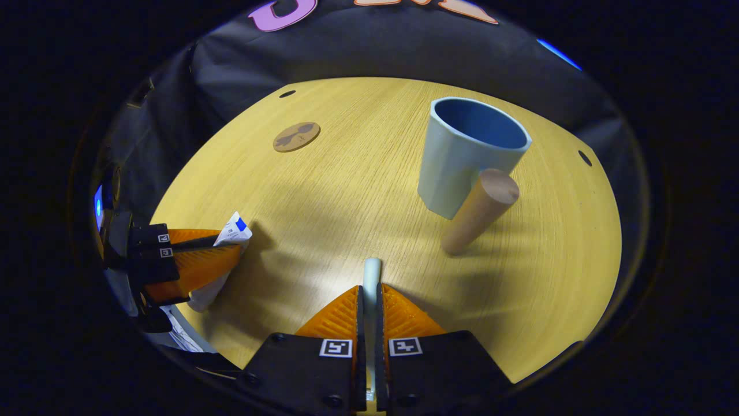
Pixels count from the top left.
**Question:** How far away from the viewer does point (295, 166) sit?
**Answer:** 9.1 inches.

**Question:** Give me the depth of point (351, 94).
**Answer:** 13.4 inches.

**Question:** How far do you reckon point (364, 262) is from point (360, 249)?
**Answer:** 0.7 inches.

